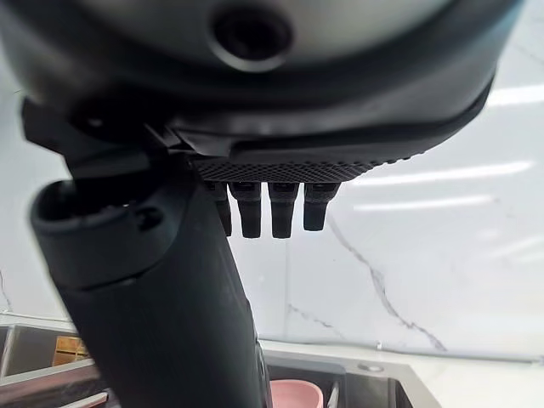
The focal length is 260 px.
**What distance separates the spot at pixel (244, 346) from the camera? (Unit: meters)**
The spot at pixel (244, 346) sits about 0.077 m away.

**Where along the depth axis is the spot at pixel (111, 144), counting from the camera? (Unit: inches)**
About 2.1 in.

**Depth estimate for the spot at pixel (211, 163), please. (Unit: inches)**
It's about 2.8 in away.

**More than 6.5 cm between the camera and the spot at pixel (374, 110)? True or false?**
False

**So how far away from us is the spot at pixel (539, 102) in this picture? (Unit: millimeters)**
422 mm from the camera.

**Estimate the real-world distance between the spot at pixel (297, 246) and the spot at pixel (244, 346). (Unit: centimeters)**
It comes to 44.2 cm.

